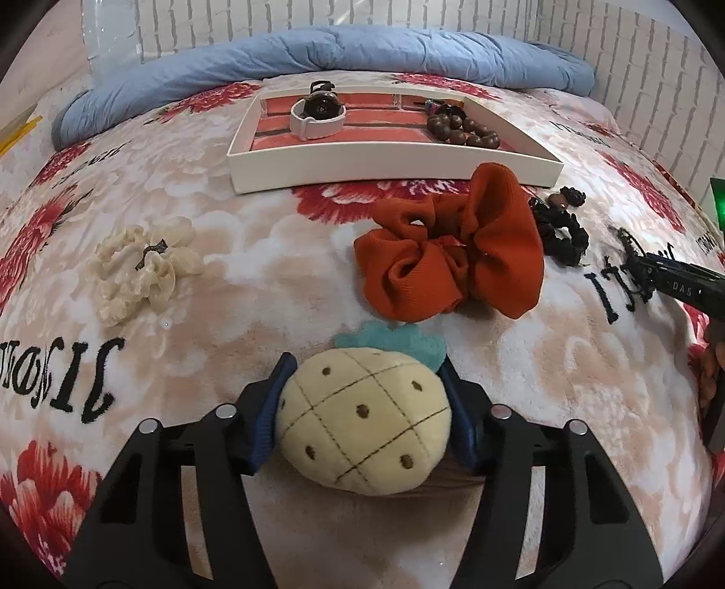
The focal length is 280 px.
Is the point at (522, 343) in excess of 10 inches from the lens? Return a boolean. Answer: false
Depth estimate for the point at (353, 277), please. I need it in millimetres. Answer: About 154 millimetres.
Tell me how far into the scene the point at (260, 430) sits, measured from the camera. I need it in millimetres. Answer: Looks like 73 millimetres.
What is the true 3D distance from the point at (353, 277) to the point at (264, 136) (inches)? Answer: Close to 8.9 inches.
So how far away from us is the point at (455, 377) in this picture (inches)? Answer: About 3.7 inches from the camera.
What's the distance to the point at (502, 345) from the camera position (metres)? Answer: Somewhere near 0.129 metres.
